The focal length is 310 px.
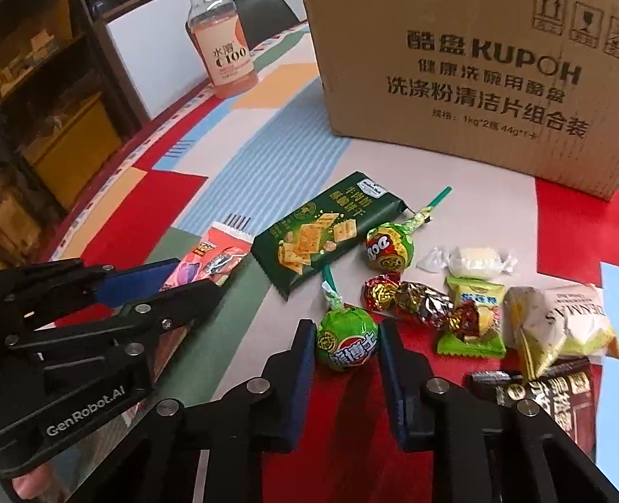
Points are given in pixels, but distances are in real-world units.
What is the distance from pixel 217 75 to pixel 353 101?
232 mm

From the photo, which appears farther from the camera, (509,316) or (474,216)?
(474,216)

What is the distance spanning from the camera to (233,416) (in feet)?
0.224

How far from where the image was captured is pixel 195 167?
0.879 feet

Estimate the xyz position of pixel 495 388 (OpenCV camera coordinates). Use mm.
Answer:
(74, 57, 99)

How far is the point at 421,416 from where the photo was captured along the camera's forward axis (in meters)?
0.068

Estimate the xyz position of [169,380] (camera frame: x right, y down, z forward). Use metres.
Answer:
(-0.082, 0.073, 0.152)

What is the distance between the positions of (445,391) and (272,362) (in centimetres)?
5.5

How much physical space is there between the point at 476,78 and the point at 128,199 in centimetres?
31.6

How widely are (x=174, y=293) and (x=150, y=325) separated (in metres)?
0.023

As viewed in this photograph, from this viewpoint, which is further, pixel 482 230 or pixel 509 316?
pixel 482 230

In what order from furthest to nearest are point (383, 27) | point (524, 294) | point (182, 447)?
1. point (383, 27)
2. point (524, 294)
3. point (182, 447)

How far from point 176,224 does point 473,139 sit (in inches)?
8.98

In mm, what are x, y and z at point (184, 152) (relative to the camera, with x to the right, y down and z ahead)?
(-135, -103, 294)

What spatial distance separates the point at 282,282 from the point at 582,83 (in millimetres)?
203

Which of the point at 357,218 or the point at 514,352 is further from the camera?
the point at 357,218

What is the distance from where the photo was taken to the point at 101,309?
19.4cm

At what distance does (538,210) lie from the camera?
0.154 meters

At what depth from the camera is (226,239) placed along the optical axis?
0.540 ft

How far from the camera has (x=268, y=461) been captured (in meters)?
0.117

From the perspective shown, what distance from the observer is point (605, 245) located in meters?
0.126

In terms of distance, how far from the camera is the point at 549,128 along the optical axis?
13.3 centimetres

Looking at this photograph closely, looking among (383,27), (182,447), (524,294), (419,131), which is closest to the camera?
(182,447)
